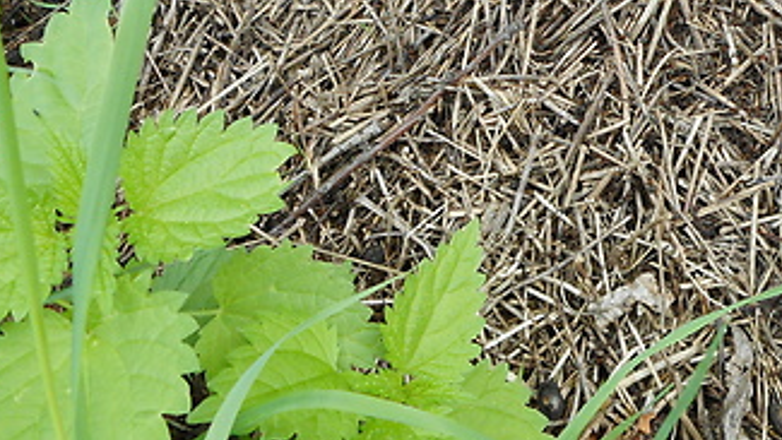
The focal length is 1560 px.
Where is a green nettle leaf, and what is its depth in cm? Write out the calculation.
Pixel: (198, 181)
Opposite edges: (126, 220), (287, 145)
Size in pixels = √((287 - 126)² + (220 - 145)²) = 178 px
Real size ≈ 5.1 cm
Depth = focal length · real size / size in pixels = 1560 · 5.1 / 178 = 44.7 cm
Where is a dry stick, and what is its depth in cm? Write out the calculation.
Pixel: (393, 133)
Opposite edges: (270, 234), (520, 22)
Size in pixels = √((520 - 270)² + (234 - 22)²) = 328 px
Real size ≈ 11.9 cm
Depth = focal length · real size / size in pixels = 1560 · 11.9 / 328 = 56.6 cm
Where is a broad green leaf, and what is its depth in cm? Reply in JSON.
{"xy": [299, 361], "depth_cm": 45.1}
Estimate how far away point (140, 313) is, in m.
0.425
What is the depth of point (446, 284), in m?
0.466
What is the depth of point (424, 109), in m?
0.572
